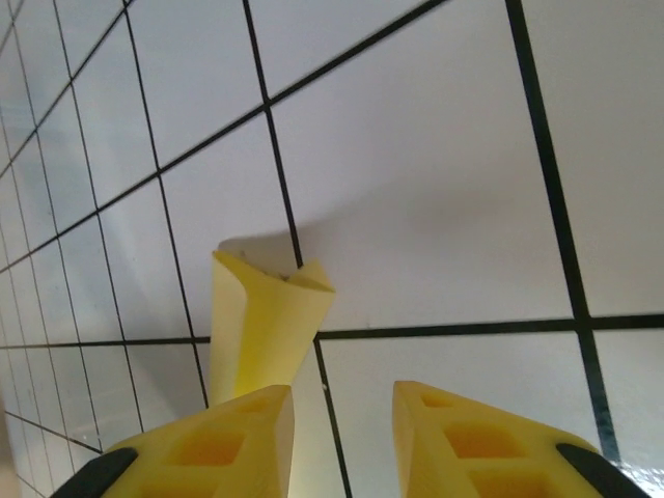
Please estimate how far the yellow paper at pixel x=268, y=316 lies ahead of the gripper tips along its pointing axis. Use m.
approximately 0.07 metres
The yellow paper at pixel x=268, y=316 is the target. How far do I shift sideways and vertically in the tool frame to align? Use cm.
3 centimetres to the left; 3 centimetres down
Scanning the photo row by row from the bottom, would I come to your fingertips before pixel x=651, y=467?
no
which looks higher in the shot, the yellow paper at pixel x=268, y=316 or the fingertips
the yellow paper at pixel x=268, y=316
